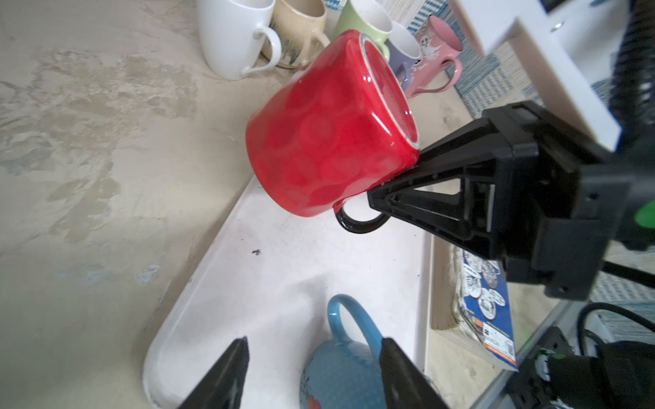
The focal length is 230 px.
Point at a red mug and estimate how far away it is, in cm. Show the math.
Location: (329, 131)
Edges: (296, 74), (365, 190)
Span in the image = √((365 − 296)² + (190 − 74)²) = 135 px
True span ≈ 7.5 cm
Distance = focal length × true span ÷ span in the image = 230 × 7.5 ÷ 135 = 12.8 cm
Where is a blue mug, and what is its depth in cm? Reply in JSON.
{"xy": [340, 372], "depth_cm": 18.2}
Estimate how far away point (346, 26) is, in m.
0.354
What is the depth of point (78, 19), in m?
0.261
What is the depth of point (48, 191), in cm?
19.2
